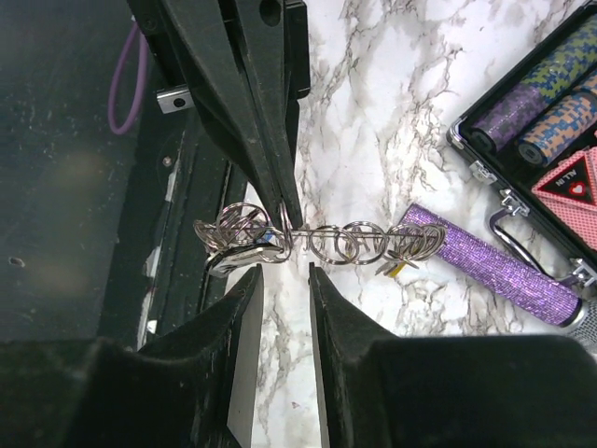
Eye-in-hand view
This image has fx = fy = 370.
<question>What depth would a depth sensor at the camera report for the point at 127,56?</question>
<answer>About 48.0 centimeters.</answer>
<question>What's the camera depth reading for the point at 91,35?</question>
<answer>About 49.1 centimeters.</answer>
<question>Is the point at 423,54 less than 23 centimeters out from the lens? Answer yes or no.</question>
<answer>No.</answer>
<question>Distance from camera to the point at 215,403: does it exceed 20 centimeters? Answer yes or no.</question>
<answer>No.</answer>
<question>i need the depth for the point at 570,129</question>
<answer>About 35.7 centimeters.</answer>
